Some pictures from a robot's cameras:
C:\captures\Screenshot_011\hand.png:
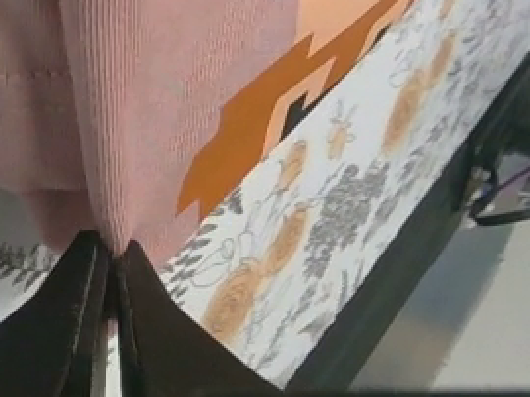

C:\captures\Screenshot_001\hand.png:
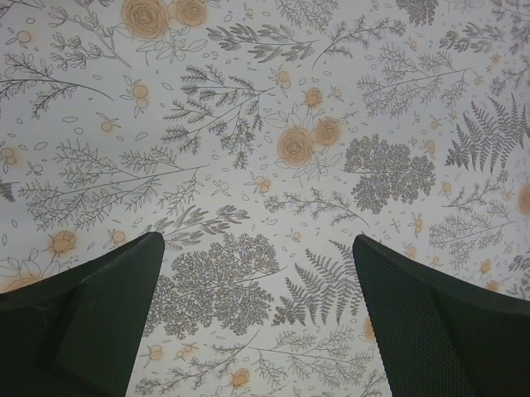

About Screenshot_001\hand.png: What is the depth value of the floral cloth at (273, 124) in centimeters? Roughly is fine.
33 cm
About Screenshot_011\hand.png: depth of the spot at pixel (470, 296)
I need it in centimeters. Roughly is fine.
97 cm
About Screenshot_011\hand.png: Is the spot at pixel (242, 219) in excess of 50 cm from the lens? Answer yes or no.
no
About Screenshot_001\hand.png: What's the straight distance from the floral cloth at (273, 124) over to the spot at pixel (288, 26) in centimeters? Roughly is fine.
10 cm
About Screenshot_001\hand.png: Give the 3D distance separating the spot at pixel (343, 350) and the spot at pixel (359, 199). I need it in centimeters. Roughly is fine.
18 cm
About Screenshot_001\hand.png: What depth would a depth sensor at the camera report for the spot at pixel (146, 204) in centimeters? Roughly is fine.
30 cm
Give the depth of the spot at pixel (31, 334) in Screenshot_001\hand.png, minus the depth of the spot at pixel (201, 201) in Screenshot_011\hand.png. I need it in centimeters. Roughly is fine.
-10 cm
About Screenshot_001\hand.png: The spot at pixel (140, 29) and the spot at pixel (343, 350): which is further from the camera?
the spot at pixel (343, 350)
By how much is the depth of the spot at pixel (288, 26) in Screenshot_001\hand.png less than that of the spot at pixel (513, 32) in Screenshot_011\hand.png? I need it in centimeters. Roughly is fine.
20 cm
